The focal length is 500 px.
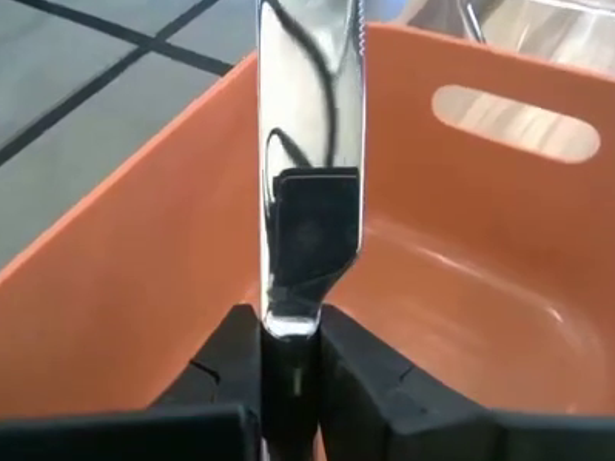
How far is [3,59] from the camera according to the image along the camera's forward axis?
1.89 m

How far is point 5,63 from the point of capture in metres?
1.86

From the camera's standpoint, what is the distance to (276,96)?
0.09 meters

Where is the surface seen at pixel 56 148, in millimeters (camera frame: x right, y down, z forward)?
(-810, -264, 1531)

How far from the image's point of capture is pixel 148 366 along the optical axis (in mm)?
156

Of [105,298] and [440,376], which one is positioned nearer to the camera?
[105,298]

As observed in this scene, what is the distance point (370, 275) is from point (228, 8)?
2.06 meters

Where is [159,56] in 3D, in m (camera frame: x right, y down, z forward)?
(-0.554, -0.650, 1.824)

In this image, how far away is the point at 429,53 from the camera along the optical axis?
6.16 inches

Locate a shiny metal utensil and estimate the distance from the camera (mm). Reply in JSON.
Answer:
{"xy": [309, 99], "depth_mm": 86}

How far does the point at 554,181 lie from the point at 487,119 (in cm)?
9.8

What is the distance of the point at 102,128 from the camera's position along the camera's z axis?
1.58 meters

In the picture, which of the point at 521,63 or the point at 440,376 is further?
the point at 440,376

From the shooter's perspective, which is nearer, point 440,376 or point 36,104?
point 440,376

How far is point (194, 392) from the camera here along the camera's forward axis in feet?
0.21

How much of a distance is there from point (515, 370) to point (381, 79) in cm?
10.4

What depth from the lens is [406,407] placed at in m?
0.06

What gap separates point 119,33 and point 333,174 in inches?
85.05
